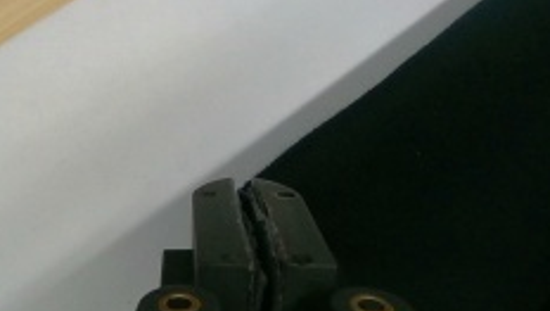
(1) Distance of the black cloth near <525, 119> from the lens? Tell me briefly.
Solution: Its depth is about 20.8 cm.
(2) Camera distance of point <62, 193>? Tell me briefly.
Solution: Estimated at 18.7 cm.
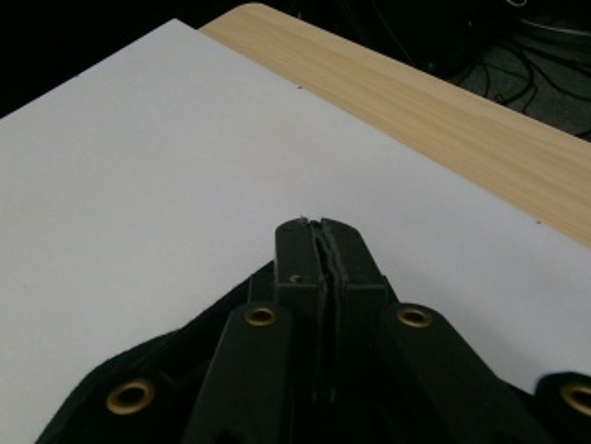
(3) Distance of point <462, 30> from the lens? Tell me briefly.
Solution: Its depth is about 134.0 cm.
(4) Camera distance of point <43, 130>? Tell me briefly.
Solution: Estimated at 35.0 cm.
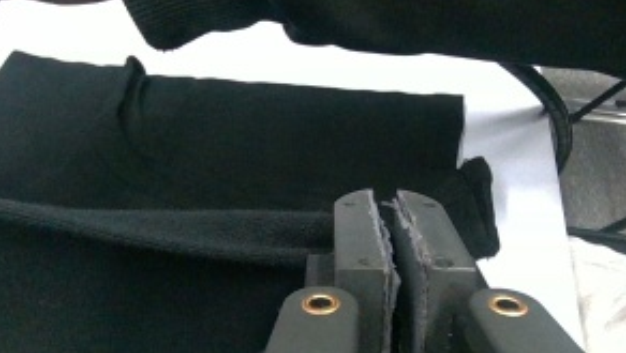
(5) Distance of point <335, 20> from the lens? Tell me briefly.
Solution: Its depth is about 17.0 cm.
(6) Camera distance of the black cloth near <106, 159>? Tell me briefly.
Solution: Estimated at 28.1 cm.
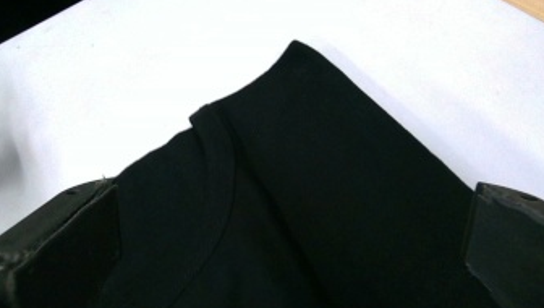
(7) Distance of the white counter near <156, 59> from the lens? Tell me briefly.
Solution: Its depth is about 29.2 cm.
(8) Camera distance of the shirt near <301, 237>? Tell me briefly.
Solution: Estimated at 19.4 cm.
